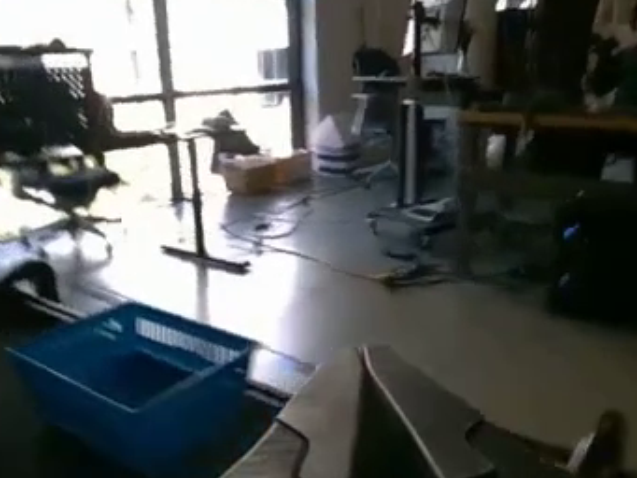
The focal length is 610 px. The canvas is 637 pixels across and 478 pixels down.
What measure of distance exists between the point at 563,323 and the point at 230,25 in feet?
10.617

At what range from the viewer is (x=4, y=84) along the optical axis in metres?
2.291

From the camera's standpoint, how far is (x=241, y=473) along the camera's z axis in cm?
6.1

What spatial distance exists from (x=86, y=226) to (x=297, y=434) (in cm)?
411.2

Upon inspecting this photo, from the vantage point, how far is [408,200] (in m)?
4.549

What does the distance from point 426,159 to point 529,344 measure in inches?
92.11

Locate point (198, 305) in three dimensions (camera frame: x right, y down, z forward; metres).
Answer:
(-0.590, 0.330, 2.995)

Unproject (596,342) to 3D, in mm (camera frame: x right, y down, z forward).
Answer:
(1126, 421, 2445)

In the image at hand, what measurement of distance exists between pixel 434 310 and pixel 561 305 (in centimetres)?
58.0

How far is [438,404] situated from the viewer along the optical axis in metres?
0.079

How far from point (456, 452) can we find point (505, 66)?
4914 millimetres

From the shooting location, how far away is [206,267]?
3563 millimetres

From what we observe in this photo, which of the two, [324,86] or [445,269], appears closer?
[445,269]

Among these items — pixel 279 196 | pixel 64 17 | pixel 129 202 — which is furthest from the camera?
pixel 279 196

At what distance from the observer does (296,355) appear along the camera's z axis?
2418 millimetres

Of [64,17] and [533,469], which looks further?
[64,17]

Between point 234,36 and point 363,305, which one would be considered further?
point 234,36

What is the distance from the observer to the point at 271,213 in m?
4.670

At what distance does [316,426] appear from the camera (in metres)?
0.072

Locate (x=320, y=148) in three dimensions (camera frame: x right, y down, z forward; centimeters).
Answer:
(1.8, -79.8, 545.1)

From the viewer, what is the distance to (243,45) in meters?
4.694

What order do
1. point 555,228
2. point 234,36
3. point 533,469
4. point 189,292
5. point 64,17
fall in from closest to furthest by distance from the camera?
point 533,469, point 555,228, point 189,292, point 64,17, point 234,36

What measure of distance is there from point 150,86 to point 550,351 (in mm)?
3037
